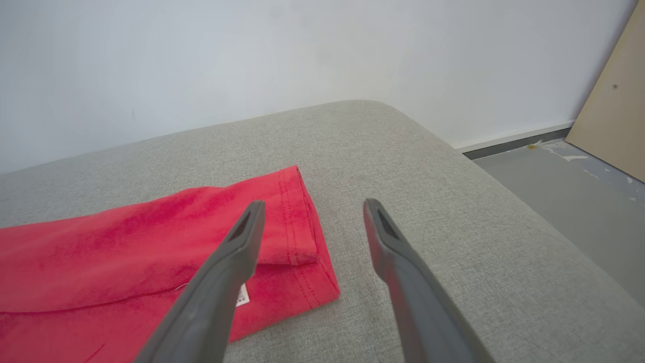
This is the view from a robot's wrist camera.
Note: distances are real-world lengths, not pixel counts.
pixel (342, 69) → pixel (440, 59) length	9 inches
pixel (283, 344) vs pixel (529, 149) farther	pixel (529, 149)
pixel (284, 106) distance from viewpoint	21 inches
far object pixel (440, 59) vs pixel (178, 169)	pixel (440, 59)
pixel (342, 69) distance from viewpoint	21 inches
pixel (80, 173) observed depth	12 inches
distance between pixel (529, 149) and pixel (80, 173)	47 inches
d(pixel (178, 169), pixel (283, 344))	9 inches
